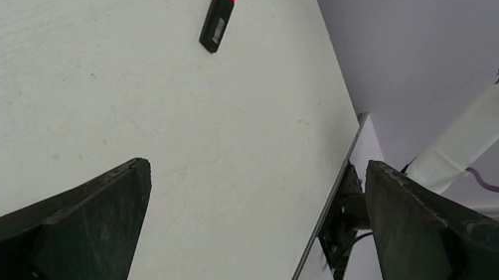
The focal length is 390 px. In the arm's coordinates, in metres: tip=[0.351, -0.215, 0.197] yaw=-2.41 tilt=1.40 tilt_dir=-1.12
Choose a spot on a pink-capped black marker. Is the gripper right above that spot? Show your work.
Pink-capped black marker: pixel (223, 1)
Going straight down, the gripper lands at: (14, 205)
Error right in the image ≈ 0.161 m
Error up in the image ≈ 0.252 m
Image right, in the arm's axes = (cos(yaw), sin(yaw)) = (cos(-2.41), sin(-2.41)) = (-0.744, -0.668)
Image up, in the arm's axes = (-sin(yaw), cos(yaw)) = (0.668, -0.744)
Move = error right * image right + error up * image up = 0.161 * (-0.744, -0.668) + 0.252 * (0.668, -0.744) = (0.049, -0.295) m
Goal = tip + move = (0.351, -0.215) + (0.049, -0.295) = (0.400, -0.510) m
Length of the move = sqrt(0.049^2 + (-0.295)^2) = 0.299 m
Lined up (within 0.02 m)? 0.299 >= 0.02, so no
